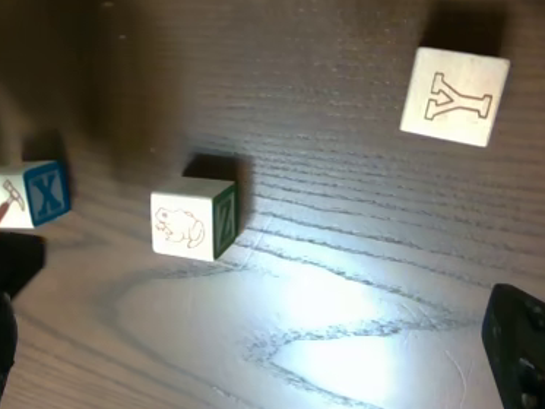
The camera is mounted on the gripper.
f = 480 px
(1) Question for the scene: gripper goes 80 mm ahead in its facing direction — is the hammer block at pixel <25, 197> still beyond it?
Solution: yep
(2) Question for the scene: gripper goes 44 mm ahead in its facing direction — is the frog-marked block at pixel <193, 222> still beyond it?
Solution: yep
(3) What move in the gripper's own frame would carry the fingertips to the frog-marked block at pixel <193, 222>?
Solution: left: 2.1 cm; down: 4.1 cm; forward: 10.3 cm
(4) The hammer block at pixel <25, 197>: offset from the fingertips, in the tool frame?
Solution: left: 10.7 cm; down: 4.6 cm; forward: 13.2 cm
